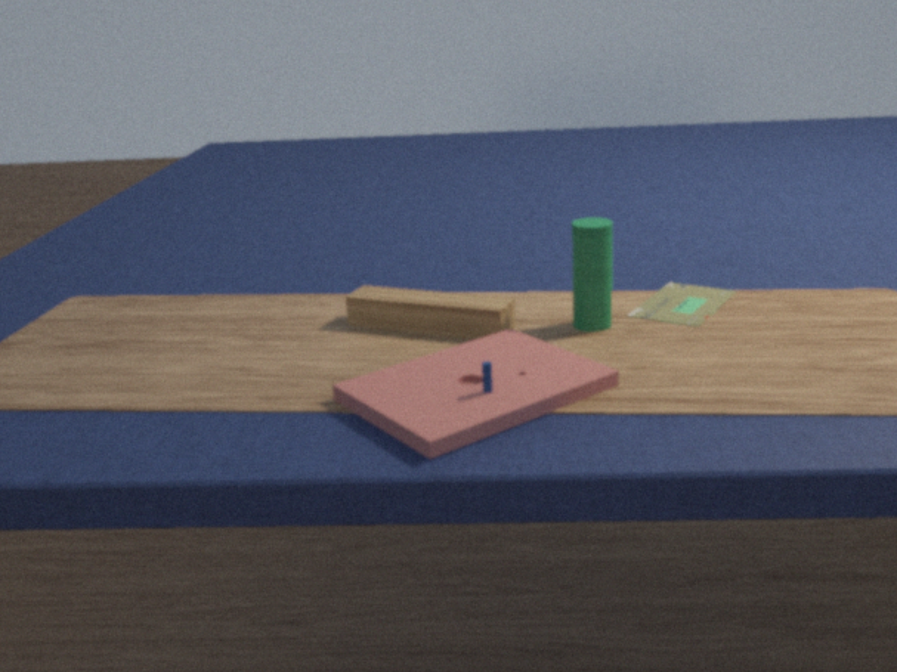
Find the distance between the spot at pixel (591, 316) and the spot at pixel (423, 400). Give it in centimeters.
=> 16.9
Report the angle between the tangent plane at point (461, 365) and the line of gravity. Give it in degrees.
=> 90
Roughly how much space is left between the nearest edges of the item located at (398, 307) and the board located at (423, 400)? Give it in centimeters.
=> 0.6
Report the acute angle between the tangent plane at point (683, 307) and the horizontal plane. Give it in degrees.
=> 0
